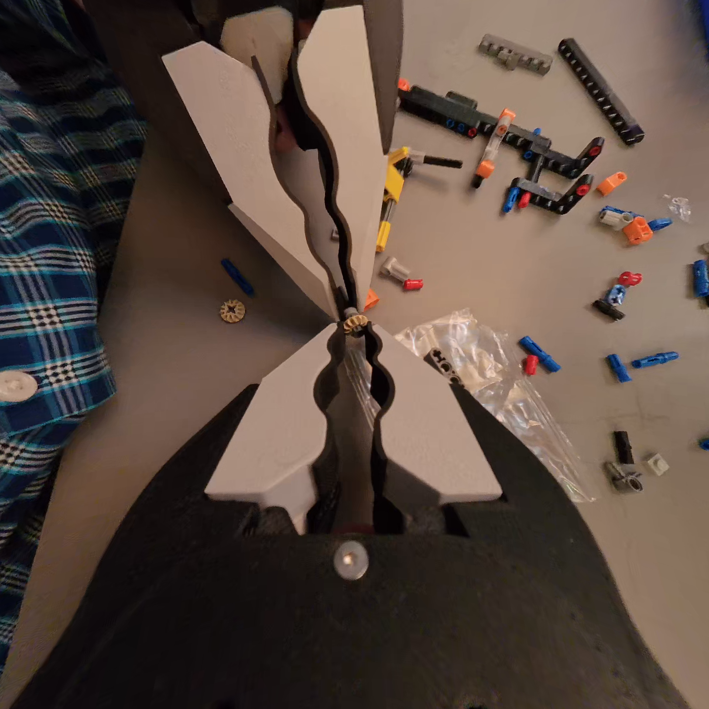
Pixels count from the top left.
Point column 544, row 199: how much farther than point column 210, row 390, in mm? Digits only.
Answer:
39
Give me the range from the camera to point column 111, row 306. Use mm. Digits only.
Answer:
156
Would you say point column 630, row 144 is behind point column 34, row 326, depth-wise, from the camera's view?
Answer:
yes
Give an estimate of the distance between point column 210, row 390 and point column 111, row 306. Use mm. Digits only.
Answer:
71
